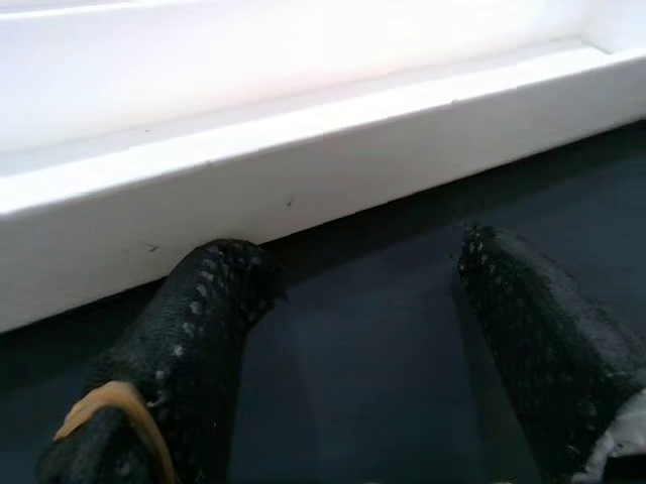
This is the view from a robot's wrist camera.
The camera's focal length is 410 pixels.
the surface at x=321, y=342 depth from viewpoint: 10 cm
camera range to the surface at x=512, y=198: 13 cm
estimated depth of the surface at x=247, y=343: 10 cm
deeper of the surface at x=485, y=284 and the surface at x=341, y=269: The surface at x=341, y=269
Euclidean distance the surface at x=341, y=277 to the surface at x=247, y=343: 3 cm
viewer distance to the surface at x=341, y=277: 11 cm
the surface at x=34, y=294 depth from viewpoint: 8 cm
